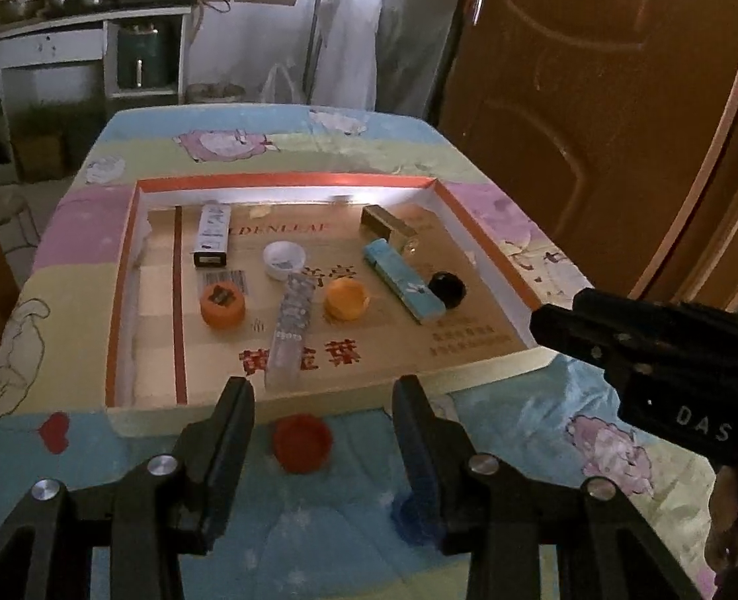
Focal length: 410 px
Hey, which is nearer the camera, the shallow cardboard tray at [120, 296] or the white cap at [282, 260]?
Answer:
shallow cardboard tray
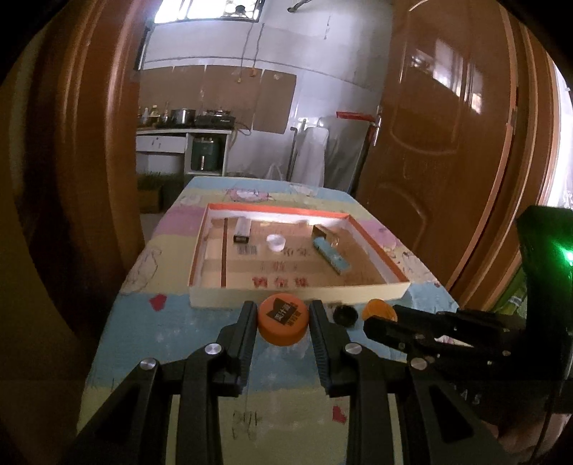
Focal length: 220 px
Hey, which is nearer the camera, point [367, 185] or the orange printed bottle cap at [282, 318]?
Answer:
orange printed bottle cap at [282, 318]
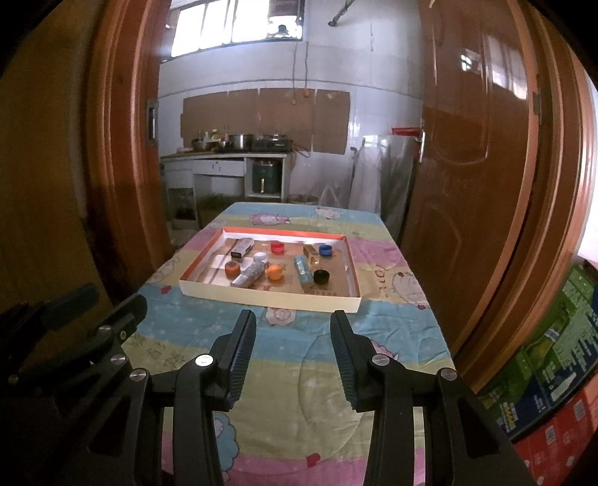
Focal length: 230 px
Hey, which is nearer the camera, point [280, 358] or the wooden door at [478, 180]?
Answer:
point [280, 358]
